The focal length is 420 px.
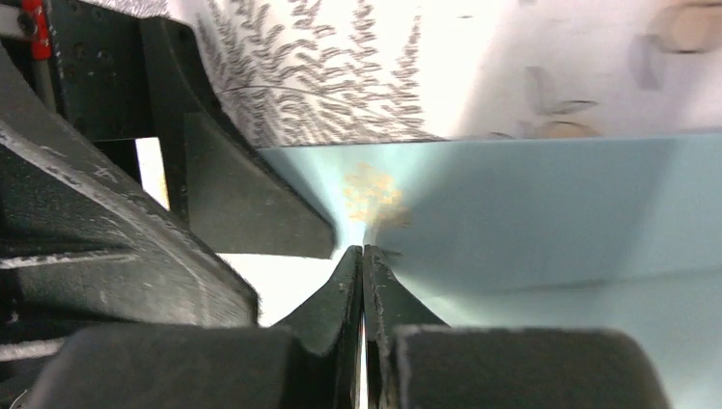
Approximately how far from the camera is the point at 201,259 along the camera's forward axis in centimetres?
10.3

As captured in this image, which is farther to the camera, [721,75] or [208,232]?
[208,232]

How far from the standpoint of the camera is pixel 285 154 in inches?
6.79

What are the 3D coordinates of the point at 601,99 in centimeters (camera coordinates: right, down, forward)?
(4.8, -2.1, 8.1)

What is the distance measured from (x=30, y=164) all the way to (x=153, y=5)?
142 mm

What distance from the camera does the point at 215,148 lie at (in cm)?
16.9

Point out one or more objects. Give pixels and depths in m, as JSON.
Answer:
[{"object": "envelope", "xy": [571, 208], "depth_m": 0.094}]

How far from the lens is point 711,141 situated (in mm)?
71

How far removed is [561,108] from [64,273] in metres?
0.129

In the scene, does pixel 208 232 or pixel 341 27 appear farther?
pixel 208 232

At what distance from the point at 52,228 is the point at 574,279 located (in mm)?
133

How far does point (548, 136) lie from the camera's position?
92mm

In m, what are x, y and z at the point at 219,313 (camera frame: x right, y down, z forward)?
(-0.035, 0.027, 0.105)

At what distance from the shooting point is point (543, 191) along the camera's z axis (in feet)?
0.319

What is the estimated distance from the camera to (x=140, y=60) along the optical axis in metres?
0.172

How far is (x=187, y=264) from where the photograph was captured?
4.06 inches

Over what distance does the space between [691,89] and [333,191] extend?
11.2cm

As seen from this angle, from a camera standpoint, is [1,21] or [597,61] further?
[1,21]
